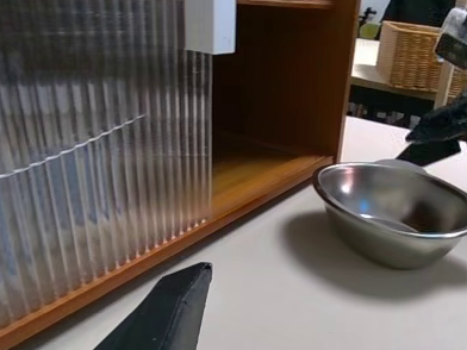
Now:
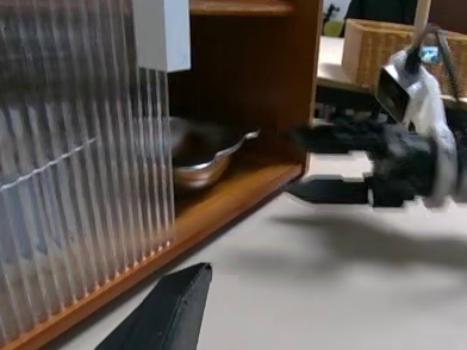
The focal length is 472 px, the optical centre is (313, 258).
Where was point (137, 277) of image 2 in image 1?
[174, 250]
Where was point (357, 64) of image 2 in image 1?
[392, 65]
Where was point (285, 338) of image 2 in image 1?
[312, 315]
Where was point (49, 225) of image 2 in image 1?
[99, 193]
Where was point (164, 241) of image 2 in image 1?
[200, 218]
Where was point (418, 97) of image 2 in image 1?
moved
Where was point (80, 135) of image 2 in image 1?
[131, 110]
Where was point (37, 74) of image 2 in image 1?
[97, 51]
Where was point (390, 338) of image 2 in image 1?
[414, 321]
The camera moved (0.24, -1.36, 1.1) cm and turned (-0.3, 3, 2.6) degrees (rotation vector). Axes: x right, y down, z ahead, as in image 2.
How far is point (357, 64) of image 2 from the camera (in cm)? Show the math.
Match in image 1: (392, 65)
Lens distortion: small
Corrected for the turn = (392, 65) rotated by (0.3, -3, -2.6) degrees = (358, 61)
Disparity in y = 61 - 64 = -3 px, too small to triangulate
Depth by eye ≈ 108.2 cm
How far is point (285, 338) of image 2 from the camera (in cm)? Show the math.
Match in image 1: (312, 315)
Lens distortion: small
Corrected for the turn = (312, 315) rotated by (0.3, -3, -2.6) degrees = (290, 313)
Disparity in y = 313 - 338 = -25 px
Pixels from centre = 313 - 258 = 55 px
Depth = (focal length · move down - pixels from centre · move ahead) / disparity = (472 · (-1.36) - 55 · 1.1) / (-25) = (-641.92 - 60.5) / (-25) = -702.42 / (-25) = 28.1 cm
